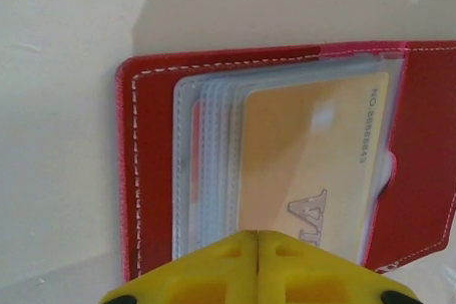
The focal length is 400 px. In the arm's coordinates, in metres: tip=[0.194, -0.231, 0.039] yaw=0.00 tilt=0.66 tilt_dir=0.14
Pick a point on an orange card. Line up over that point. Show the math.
Orange card: at (313, 156)
Where the gripper would land: (234, 230)
Gap right in the image ≈ 0.026 m
Gap up in the image ≈ 0.013 m
Image right, in the arm's axes = (cos(yaw), sin(yaw)) = (cos(0.00), sin(0.00)) = (1.000, 0.000)
Image up, in the arm's axes = (-sin(yaw), cos(yaw)) = (0.000, 1.000)
Move = gap right · image right + gap up · image up = 0.026 · (1.000, 0.000) + 0.013 · (0.000, 1.000) = (0.026, 0.013) m
New position = tip + move = (0.194, -0.231) + (0.026, 0.013) = (0.220, -0.218) m
Distance to move = √(0.026² + 0.013²) = 0.029 m
Lined up before moving (within 0.02 m)? 0.029 ≥ 0.02, so no
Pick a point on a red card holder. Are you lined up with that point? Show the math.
Red card holder: at (432, 156)
Where the gripper would land: (234, 230)
Gap right in the image ≈ 0.101 m
Gap up in the image ≈ -0.014 m, ignoring height (the point only appears above the landing spot because of the viewpoint)
Image right, in the arm's axes = (cos(yaw), sin(yaw)) = (cos(0.00), sin(0.00)) = (1.000, 0.000)
Image up, in the arm's axes = (-sin(yaw), cos(yaw)) = (0.000, 1.000)
Move = gap right · image right + gap up · image up = 0.101 · (1.000, 0.000) + (-0.014) · (0.000, 1.000) = (0.101, -0.014) m
New position = tip + move = (0.194, -0.231) + (0.101, -0.014) = (0.295, -0.245) m
Distance to move = √(0.101² + (-0.014)²) = 0.102 m
Lined up (within 0.02 m)? 0.102 ≥ 0.02, so no
